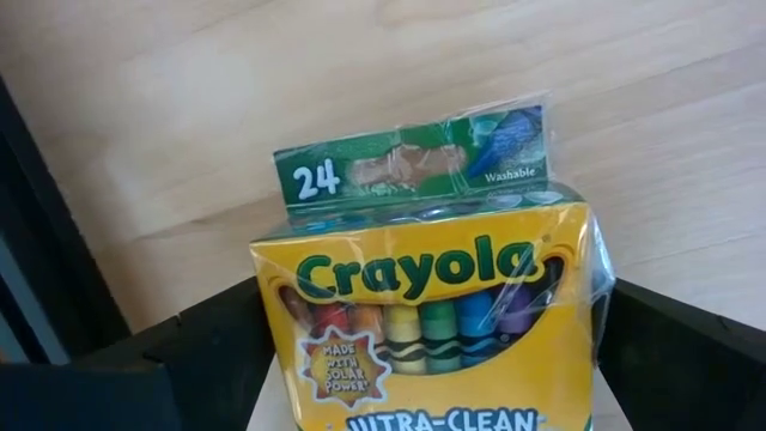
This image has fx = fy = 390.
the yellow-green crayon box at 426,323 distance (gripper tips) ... 0.027 meters
